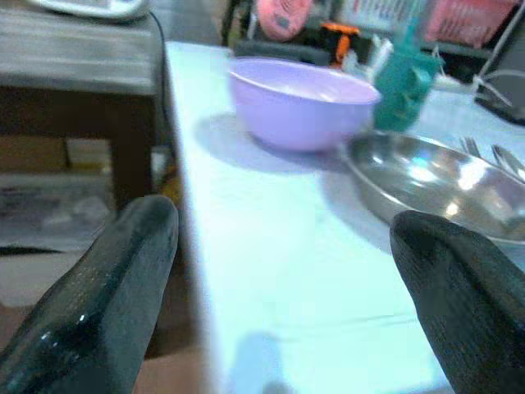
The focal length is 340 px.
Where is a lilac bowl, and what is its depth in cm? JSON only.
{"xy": [299, 107], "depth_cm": 25.8}
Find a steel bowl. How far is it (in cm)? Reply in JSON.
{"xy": [404, 172], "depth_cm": 30.9}
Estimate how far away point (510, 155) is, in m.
0.358
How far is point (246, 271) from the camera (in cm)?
18.3
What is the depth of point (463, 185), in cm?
29.9
